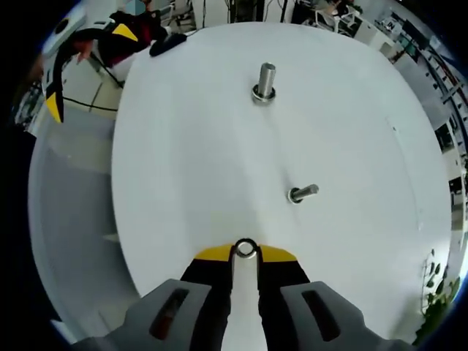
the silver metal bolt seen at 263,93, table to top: 66 millimeters.
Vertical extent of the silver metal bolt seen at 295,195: 60 millimeters.
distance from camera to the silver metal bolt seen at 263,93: 193 millimeters.
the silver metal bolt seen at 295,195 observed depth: 169 millimeters.
